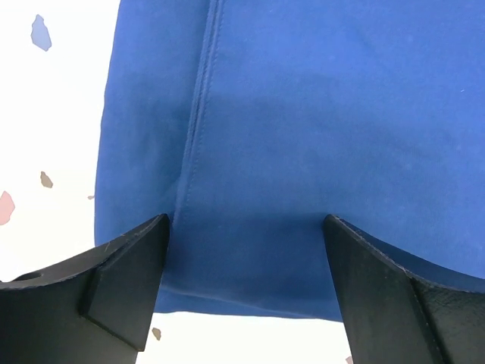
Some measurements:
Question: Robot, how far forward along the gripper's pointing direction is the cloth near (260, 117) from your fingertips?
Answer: around 1.9 cm

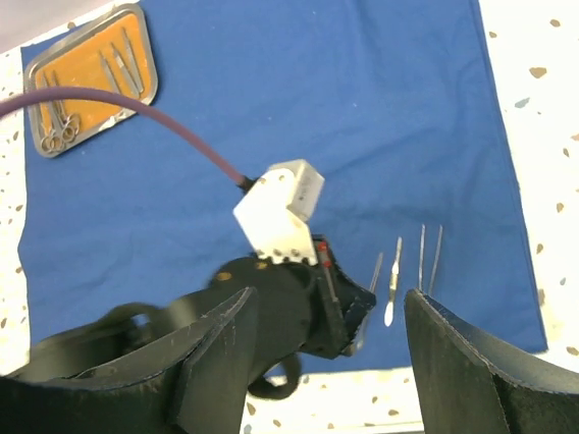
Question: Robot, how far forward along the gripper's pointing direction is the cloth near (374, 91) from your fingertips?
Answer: around 38.7 cm

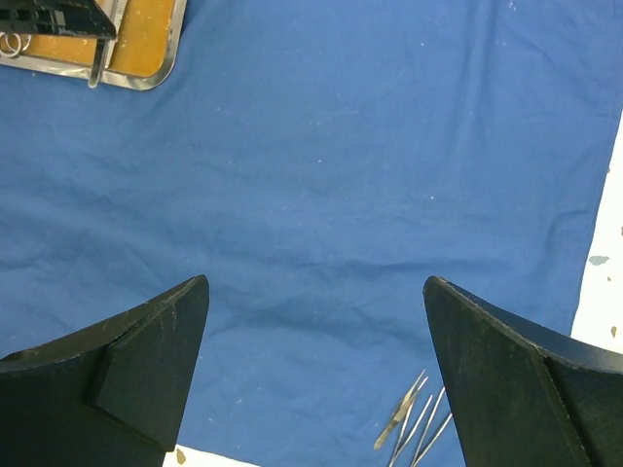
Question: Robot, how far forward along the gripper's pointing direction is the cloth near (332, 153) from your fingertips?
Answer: around 23.8 cm

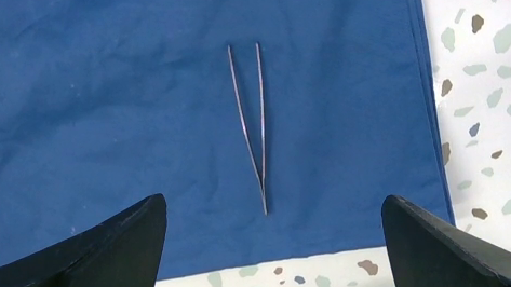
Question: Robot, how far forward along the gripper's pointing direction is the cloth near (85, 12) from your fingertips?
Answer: around 18.8 cm

